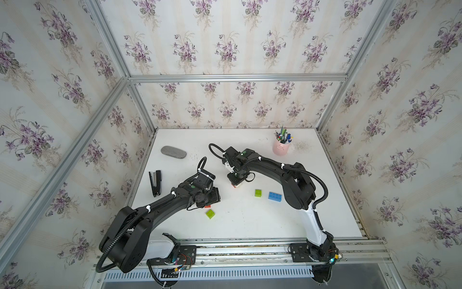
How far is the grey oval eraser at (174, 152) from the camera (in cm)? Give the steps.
Edges: (161, 148), (186, 156)
Real size: about 16.4 cm
Apparent size = sqrt((186 - 161)^2 + (156 - 148)^2) = 26 px
Focal length: about 180 px
Distance = focal length * real size / apparent size = 180 * 16.4 / 26 = 113.5 cm
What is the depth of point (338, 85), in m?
1.016
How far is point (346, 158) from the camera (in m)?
1.022
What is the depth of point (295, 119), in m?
1.226
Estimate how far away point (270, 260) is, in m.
0.735
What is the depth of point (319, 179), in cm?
48.6
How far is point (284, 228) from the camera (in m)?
0.823
